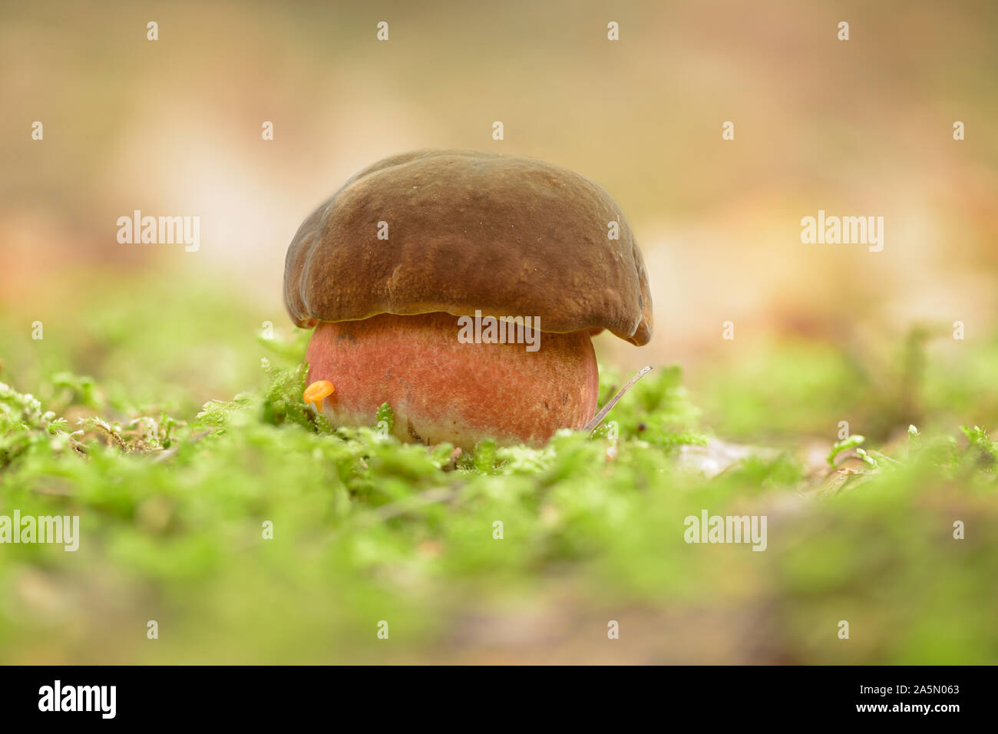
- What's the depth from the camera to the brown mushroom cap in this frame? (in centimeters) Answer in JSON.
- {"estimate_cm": 15.1}
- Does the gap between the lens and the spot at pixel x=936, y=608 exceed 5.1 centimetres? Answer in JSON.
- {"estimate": true}
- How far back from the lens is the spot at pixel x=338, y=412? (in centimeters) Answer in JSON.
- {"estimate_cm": 17.2}
